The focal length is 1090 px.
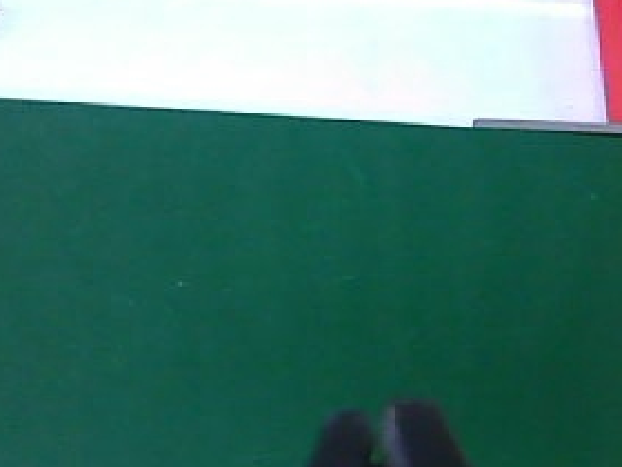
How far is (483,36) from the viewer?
0.520m

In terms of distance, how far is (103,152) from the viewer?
37.8 cm

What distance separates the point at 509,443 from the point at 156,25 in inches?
11.63

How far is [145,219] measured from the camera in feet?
1.185

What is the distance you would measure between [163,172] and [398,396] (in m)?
0.114

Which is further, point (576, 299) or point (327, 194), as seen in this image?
point (327, 194)

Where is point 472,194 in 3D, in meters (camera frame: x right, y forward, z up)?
(0.055, 0.367, 0.013)

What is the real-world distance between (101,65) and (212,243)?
0.601ft

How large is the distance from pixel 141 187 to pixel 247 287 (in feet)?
0.179

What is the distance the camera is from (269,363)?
0.328m

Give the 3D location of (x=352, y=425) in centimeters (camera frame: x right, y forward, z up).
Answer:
(0.4, 10.8, -1.9)

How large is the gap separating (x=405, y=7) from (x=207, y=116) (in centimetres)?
18.0

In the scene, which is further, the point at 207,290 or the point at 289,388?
the point at 207,290

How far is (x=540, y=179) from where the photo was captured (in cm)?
37.2

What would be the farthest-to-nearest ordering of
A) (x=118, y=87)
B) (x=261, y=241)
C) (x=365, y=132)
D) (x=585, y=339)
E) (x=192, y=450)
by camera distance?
(x=118, y=87), (x=365, y=132), (x=261, y=241), (x=585, y=339), (x=192, y=450)

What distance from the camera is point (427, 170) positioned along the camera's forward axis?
37.4 centimetres

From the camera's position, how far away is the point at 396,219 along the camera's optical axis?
14.24 inches

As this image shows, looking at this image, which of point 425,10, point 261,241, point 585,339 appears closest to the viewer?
point 585,339

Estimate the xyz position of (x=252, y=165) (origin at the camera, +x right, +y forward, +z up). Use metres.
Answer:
(-0.020, 0.375, 0.023)

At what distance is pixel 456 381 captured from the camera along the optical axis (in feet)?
1.063

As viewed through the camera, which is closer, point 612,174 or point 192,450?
point 192,450

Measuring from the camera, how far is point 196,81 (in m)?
0.500

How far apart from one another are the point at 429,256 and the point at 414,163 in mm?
40
